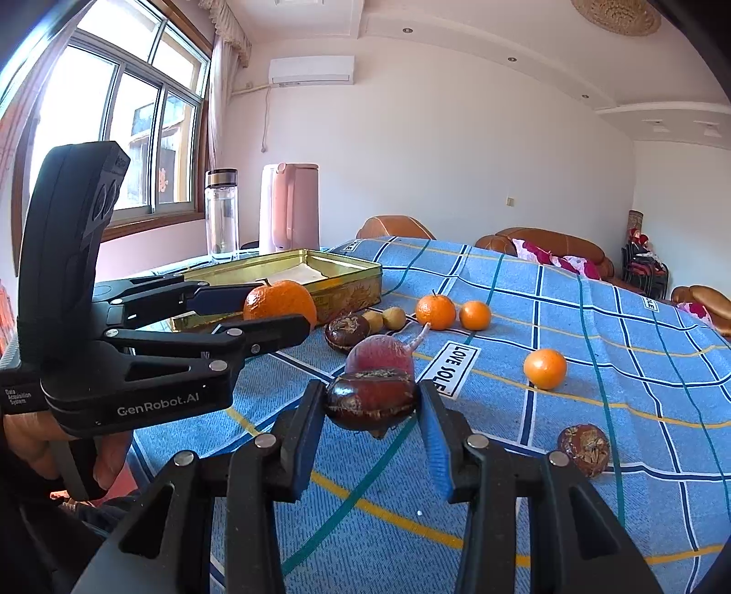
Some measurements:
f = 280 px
What's the straight distance from point (560, 204) over to point (476, 101)? Use m.
Answer:
~1.54 m
Estimate how far from the lens point (270, 175) is. Use m.
Answer:
~0.50 m
Could you work out the distance between point (462, 476) and point (270, 175)? Use m.
Answer:
~0.59 m
Point (476, 101) or point (447, 440), which one's closer?
Answer:
point (447, 440)
At what distance from the camera does point (560, 204) appear? Use m.
Answer:
~2.58 m
From this vantage point, how far off is point (462, 476)? Use m.
Answer:
~0.06 m
what depth is point (243, 91) at
Use m.
Answer:
~1.85 m
Compute the depth of point (525, 98) in camera coordinates. Use m.
Answer:
~2.10 m
